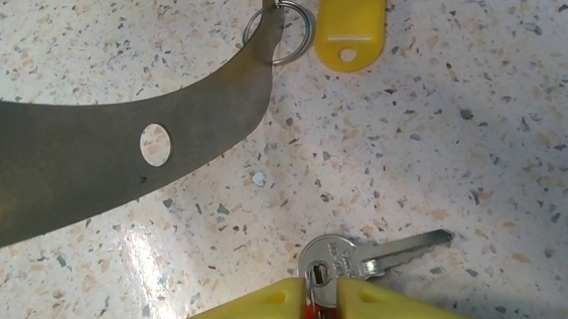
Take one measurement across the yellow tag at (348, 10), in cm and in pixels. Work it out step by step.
Actual size ≈ 2.2 cm
Endpoints: (320, 7), (385, 16)
Apparent size = sqrt((385 - 320)^2 + (16 - 7)^2) = 66 px
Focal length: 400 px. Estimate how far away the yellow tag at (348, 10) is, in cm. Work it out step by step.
Depth = focal length * actual size / apparent size = 400 * 2.2 / 66 = 13.3 cm
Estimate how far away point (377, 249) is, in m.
0.101
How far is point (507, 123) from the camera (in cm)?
10.9
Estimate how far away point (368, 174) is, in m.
0.110
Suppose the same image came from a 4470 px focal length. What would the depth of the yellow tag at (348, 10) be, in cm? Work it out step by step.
Depth = focal length * actual size / apparent size = 4470 * 2.2 / 66 = 149.0 cm
